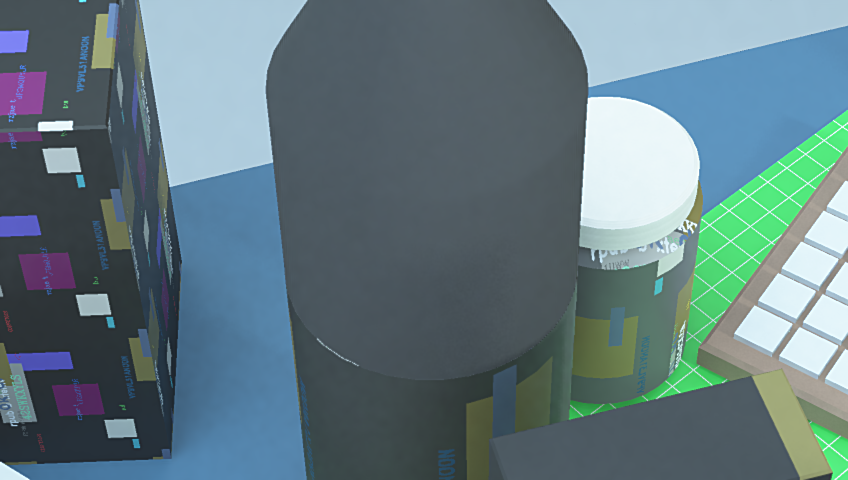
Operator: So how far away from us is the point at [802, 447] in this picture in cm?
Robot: 56.8 cm
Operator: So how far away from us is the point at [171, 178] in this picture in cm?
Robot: 189.8 cm
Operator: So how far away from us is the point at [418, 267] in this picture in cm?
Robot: 56.2 cm
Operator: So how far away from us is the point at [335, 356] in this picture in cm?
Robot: 60.8 cm
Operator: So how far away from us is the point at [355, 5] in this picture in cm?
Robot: 53.0 cm
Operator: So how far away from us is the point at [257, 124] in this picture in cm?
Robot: 194.0 cm
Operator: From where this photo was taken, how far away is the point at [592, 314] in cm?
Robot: 73.7 cm
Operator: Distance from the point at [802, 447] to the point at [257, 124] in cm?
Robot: 140.5 cm
